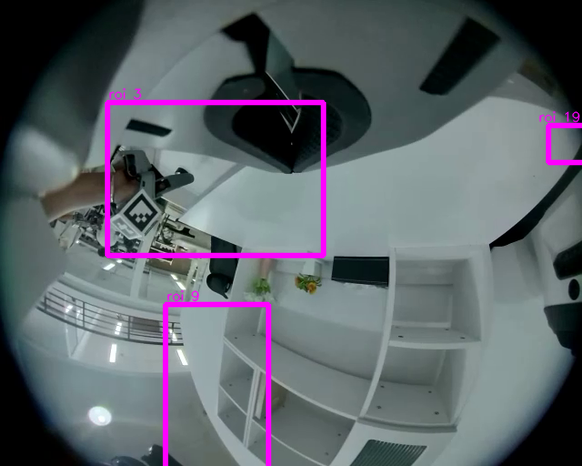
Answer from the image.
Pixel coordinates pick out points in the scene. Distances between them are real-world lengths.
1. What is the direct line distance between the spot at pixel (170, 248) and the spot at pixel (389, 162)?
5577 millimetres.
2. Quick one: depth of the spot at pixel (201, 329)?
1159 millimetres.
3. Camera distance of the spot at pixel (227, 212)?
318 millimetres.
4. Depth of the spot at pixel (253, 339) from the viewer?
660 millimetres.
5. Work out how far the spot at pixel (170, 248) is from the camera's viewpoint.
3714 millimetres.
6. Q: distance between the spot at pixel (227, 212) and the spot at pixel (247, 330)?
747 millimetres.
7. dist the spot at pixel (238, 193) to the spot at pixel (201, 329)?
1700 millimetres.
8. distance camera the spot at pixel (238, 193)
227 millimetres.
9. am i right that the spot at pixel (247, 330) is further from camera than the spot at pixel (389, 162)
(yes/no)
Yes.
